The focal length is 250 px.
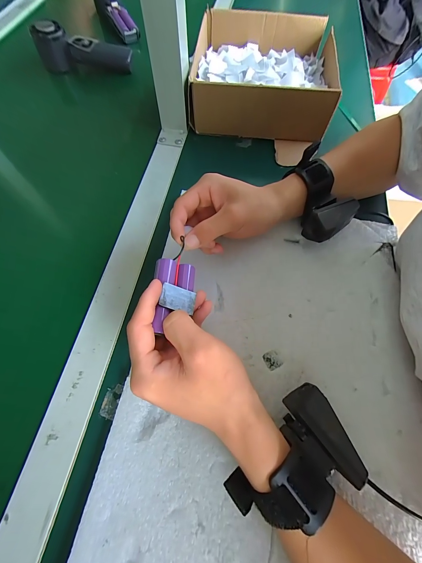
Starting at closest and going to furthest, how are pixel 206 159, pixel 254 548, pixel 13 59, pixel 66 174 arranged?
pixel 254 548
pixel 206 159
pixel 13 59
pixel 66 174

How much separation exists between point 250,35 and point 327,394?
60.5cm

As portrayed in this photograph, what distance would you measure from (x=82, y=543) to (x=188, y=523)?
0.257 ft

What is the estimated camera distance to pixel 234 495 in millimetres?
164

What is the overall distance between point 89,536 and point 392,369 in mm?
292

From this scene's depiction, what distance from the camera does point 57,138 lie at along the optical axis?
56.9 cm

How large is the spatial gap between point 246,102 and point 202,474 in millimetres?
420

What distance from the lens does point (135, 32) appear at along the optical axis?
491 millimetres

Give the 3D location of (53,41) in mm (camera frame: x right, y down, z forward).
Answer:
(-270, -410, 419)

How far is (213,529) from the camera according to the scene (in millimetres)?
189

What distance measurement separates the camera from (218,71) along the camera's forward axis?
0.35m

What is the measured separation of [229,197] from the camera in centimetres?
23.5

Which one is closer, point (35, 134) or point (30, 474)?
point (30, 474)

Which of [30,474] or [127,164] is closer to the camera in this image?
[30,474]

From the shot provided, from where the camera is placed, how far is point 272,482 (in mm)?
151

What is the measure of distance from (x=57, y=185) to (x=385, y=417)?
0.81m

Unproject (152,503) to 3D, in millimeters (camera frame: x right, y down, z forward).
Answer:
(-46, 175, 194)

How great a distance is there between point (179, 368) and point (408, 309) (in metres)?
0.21

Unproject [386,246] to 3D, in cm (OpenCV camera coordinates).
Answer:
(21.6, -4.3, 30.2)

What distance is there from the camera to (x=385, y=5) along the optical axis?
0.88m

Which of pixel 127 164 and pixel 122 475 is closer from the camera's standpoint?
pixel 122 475

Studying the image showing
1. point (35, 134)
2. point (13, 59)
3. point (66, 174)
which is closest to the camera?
point (13, 59)

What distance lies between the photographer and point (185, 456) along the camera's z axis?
0.684 feet
